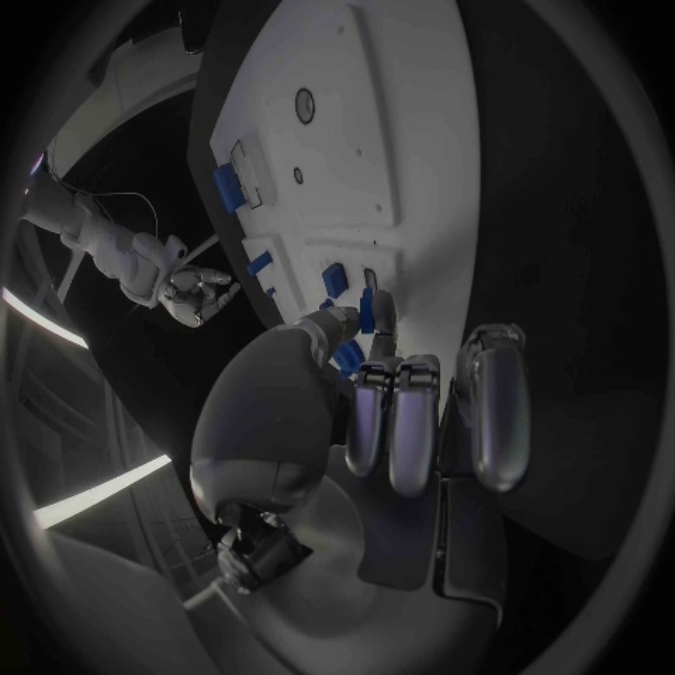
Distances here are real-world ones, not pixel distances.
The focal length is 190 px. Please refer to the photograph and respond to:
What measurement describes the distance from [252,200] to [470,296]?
24.9cm

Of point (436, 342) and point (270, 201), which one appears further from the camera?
point (270, 201)

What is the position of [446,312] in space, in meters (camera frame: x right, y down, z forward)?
(0.079, -0.015, 0.130)

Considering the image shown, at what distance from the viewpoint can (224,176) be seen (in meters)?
0.219

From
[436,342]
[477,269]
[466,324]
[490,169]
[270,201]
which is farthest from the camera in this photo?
[270,201]

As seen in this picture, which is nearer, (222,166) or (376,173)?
(376,173)

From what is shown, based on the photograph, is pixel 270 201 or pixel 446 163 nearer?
pixel 446 163

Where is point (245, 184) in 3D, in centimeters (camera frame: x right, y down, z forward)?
(-12.5, -16.0, 20.2)

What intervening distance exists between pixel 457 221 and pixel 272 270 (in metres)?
0.277

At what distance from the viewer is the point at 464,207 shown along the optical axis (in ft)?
0.271

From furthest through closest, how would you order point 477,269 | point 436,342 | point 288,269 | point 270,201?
point 288,269 → point 270,201 → point 436,342 → point 477,269

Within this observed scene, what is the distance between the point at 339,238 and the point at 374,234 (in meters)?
0.041

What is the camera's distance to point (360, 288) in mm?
173

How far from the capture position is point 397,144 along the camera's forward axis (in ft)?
0.288

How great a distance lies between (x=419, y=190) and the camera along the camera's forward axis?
96mm

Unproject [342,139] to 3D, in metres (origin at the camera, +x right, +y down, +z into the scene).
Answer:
(0.001, -0.104, 0.100)

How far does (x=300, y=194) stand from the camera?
16.0 cm

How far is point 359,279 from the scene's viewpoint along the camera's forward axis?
0.167m

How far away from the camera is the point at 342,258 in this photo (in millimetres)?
167

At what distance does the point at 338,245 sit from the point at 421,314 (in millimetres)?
87

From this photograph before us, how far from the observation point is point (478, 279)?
10.0 centimetres

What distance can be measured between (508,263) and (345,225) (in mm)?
126

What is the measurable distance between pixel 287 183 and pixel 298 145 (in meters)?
0.050
